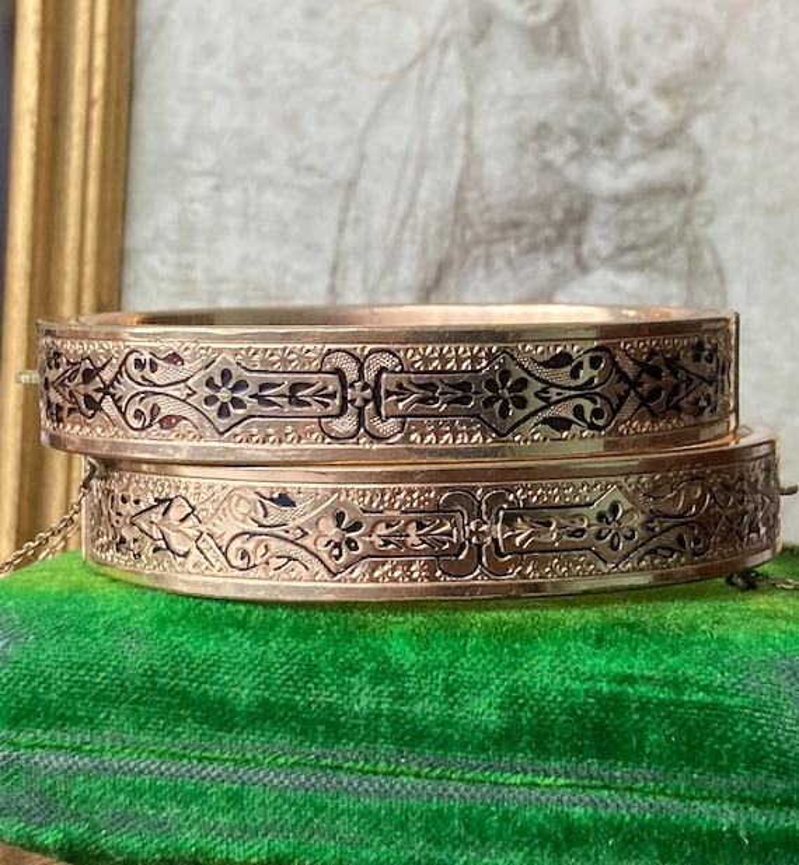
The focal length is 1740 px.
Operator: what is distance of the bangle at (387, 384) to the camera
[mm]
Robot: 154 mm
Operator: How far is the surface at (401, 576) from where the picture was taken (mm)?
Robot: 155 mm
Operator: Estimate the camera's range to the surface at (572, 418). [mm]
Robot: 157 mm
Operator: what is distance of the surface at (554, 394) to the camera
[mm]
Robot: 156 mm
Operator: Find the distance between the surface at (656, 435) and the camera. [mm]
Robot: 162 mm
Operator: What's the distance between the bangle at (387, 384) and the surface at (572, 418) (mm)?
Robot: 17 mm
